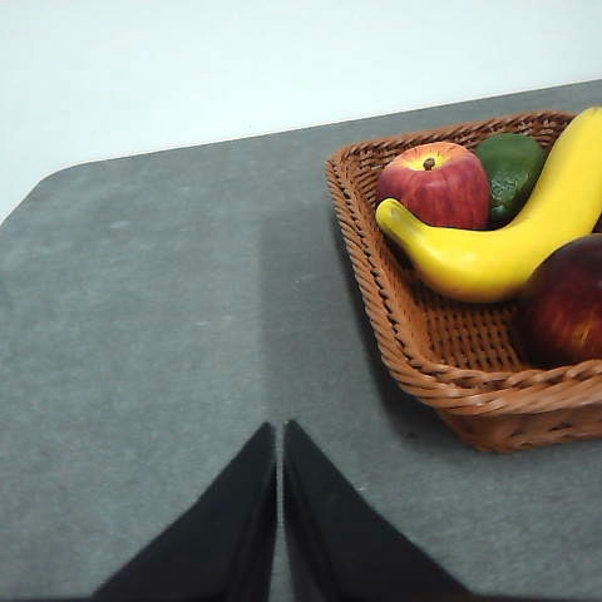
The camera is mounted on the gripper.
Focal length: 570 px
left shift needed to align gripper with the banana near (x=521, y=226)? Reply YES or NO.
Answer:
NO
fingertips to the plum near (x=593, y=297) under 400 mm? Reply YES or NO.
Answer:
YES
fingertips to the banana near (x=521, y=226), forward component along the gripper's pointing direction only?
Answer:
Still 205 mm.
